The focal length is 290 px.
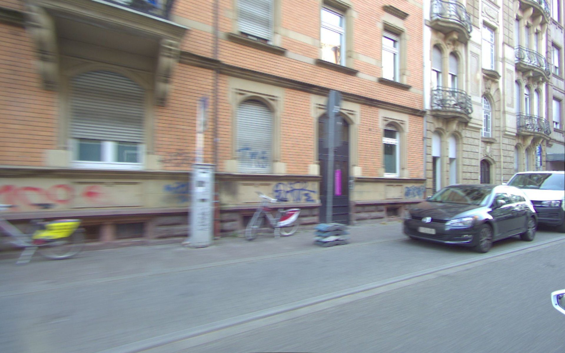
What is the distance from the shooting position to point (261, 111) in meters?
8.12

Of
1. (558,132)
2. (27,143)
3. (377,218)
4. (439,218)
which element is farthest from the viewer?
(558,132)

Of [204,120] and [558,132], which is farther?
[558,132]

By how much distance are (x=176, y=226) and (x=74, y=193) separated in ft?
6.59

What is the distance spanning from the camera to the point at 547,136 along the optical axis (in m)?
18.5

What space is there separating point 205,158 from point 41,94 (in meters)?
3.19

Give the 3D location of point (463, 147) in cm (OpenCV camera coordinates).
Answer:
(828, -138, 1341)

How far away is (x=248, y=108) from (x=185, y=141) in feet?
6.78

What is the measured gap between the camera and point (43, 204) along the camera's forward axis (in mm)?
4937

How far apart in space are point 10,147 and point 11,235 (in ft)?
4.88

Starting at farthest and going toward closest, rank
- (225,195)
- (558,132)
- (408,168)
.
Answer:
(558,132) > (408,168) > (225,195)

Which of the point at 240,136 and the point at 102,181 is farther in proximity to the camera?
the point at 240,136

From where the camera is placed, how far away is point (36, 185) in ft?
17.3

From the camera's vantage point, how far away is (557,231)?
8.89 metres

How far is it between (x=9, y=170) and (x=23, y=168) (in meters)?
0.20

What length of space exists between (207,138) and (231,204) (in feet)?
5.53

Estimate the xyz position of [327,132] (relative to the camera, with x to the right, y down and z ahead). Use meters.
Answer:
(1.03, -1.07, 6.94)

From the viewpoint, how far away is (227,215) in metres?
7.27

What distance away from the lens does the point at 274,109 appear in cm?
805

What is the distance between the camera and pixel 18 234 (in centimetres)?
475

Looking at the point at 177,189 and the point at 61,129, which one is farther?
the point at 177,189

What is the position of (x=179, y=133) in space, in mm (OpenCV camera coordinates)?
(-2408, -993, 6629)

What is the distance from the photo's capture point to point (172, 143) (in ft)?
21.3
